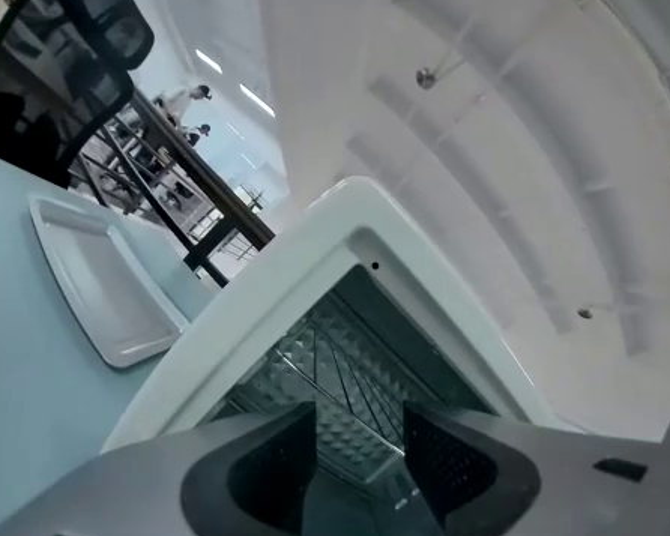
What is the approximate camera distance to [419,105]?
2.759 m

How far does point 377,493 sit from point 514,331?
5.453 m

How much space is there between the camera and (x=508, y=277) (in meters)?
3.492

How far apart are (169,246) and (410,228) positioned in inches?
30.22

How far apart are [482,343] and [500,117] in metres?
3.181

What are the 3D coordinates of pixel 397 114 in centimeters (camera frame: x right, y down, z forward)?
(90.0, -241.3, 315.6)

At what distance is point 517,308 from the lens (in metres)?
3.684

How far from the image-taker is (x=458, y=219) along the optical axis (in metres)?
3.676

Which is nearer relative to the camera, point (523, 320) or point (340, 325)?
point (340, 325)

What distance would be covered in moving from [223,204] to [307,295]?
802 millimetres

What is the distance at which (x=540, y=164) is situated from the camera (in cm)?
195.7

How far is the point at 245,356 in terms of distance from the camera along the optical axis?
0.273 ft

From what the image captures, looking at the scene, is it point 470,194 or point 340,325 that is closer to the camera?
point 340,325

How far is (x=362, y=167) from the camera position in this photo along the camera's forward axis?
14.809 feet

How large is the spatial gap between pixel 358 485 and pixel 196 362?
41.8 cm

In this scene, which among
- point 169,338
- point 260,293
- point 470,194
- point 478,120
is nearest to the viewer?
point 260,293

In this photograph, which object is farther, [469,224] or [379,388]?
[469,224]

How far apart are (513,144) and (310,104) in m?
2.691

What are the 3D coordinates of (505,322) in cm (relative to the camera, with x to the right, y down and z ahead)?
(382.5, 115.9, 417.8)

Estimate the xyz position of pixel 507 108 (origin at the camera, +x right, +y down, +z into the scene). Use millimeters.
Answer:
(1740, -1766, 1781)

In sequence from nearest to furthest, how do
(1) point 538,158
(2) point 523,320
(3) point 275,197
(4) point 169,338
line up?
(4) point 169,338 < (1) point 538,158 < (2) point 523,320 < (3) point 275,197

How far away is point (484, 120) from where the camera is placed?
7.216 ft

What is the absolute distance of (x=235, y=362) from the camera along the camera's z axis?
0.270 feet
